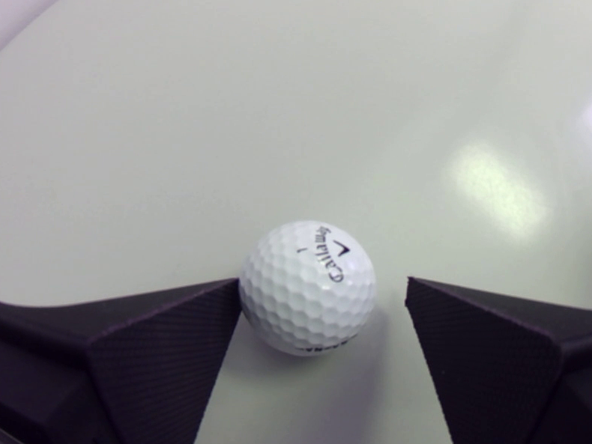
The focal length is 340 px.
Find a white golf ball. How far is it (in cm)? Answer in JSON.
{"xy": [309, 284], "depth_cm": 8.8}
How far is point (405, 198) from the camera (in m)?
0.14
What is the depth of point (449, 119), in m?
0.16
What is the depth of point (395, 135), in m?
0.15
